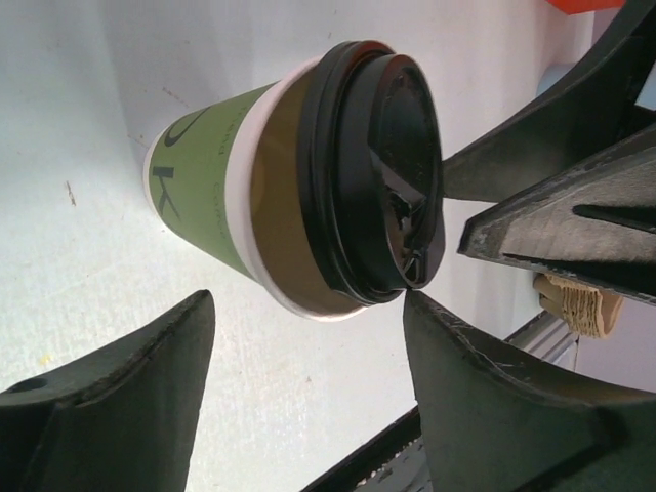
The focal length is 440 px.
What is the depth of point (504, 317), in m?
0.52
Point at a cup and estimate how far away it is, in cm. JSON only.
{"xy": [293, 181], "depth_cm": 11.3}
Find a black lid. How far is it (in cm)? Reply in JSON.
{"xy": [369, 137], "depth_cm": 10.8}
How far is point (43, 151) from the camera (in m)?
0.18
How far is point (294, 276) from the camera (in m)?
0.12
